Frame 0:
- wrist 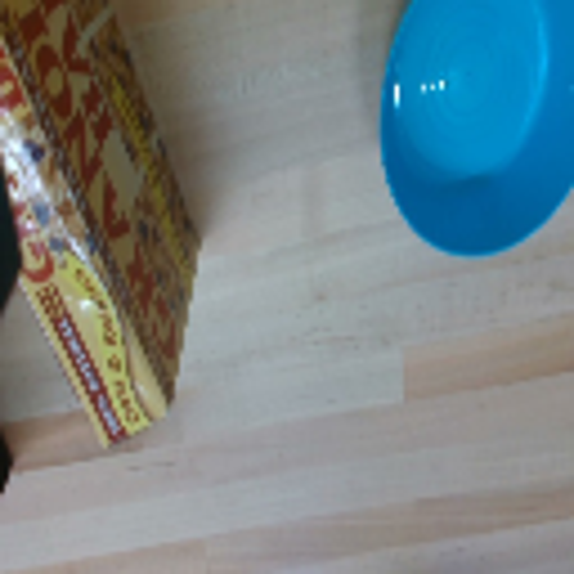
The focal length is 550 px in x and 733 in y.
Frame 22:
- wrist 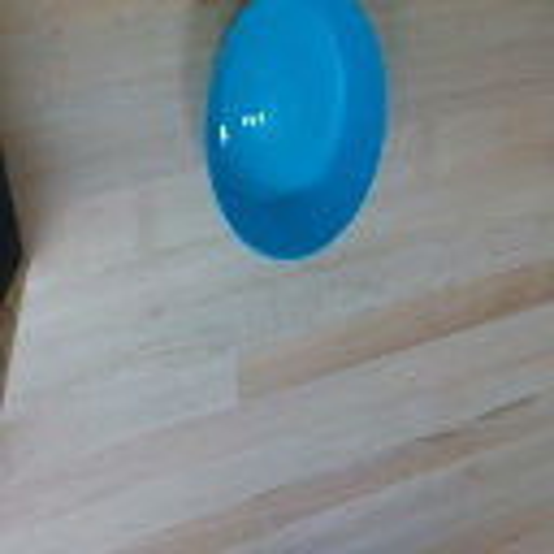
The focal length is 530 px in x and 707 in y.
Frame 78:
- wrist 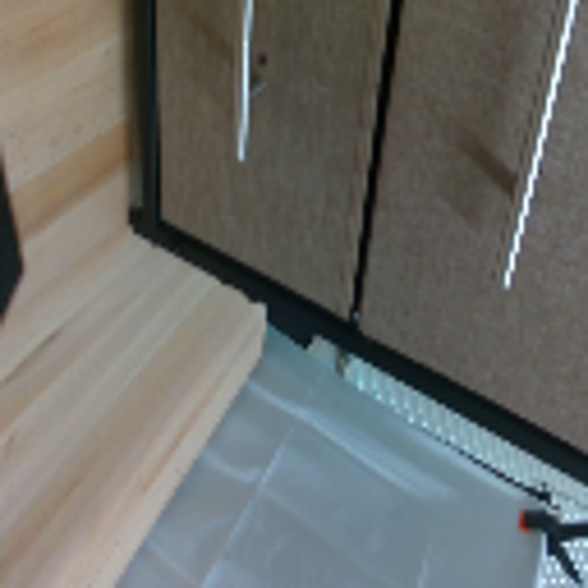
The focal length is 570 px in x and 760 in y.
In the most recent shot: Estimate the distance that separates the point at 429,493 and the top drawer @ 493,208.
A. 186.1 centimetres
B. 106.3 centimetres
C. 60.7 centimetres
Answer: C
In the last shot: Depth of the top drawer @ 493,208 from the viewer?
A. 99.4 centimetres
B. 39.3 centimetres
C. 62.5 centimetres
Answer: B
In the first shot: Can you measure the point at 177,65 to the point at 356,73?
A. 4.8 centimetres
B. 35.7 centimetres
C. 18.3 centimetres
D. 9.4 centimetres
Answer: D
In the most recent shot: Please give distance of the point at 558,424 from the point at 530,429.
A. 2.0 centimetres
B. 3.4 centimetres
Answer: A
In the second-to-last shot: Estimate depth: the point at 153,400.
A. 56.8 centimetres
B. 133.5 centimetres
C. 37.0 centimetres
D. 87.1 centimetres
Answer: C
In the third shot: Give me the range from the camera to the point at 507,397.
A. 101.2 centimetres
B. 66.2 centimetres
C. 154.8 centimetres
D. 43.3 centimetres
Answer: D
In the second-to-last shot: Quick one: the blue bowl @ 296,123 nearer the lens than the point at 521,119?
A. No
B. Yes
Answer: B
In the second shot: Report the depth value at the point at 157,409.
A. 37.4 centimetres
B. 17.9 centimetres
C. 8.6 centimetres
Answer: A
